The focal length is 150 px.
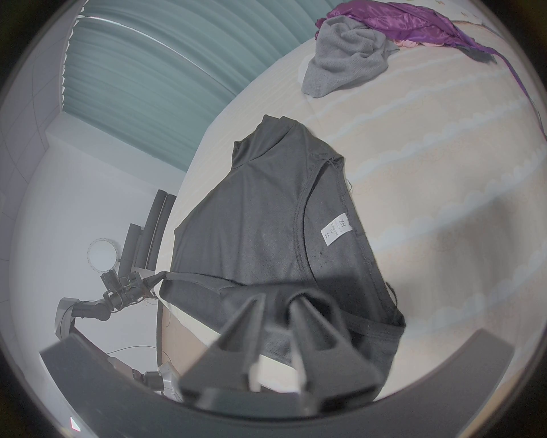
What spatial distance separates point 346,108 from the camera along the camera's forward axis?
185 mm

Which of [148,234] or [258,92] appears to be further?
[148,234]

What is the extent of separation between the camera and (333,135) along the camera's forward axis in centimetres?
18.6

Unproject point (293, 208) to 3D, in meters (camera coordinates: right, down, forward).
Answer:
(0.027, -0.014, 0.188)

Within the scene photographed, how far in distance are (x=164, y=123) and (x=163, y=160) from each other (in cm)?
79.1

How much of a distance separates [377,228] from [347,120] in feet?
0.535

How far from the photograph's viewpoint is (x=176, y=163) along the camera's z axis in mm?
2136

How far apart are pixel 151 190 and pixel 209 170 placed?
2188 millimetres

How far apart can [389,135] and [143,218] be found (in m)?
2.659

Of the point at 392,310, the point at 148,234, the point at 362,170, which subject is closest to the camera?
the point at 392,310

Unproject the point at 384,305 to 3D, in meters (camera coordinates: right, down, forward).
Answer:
(0.090, 0.070, 0.092)

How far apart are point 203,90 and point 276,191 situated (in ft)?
5.726

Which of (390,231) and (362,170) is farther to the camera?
(362,170)

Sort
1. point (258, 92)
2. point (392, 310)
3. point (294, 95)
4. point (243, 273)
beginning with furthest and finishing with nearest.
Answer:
point (258, 92) > point (294, 95) > point (243, 273) > point (392, 310)

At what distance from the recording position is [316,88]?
23.1 cm

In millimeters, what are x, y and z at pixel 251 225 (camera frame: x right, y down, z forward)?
(-34, 11, 232)

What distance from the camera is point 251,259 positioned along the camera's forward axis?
206 mm

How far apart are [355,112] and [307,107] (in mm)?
116

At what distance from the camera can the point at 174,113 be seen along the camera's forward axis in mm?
1335

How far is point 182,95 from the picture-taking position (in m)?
1.150

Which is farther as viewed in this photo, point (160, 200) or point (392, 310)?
point (160, 200)

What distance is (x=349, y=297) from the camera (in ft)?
0.364

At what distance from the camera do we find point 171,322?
1441 mm
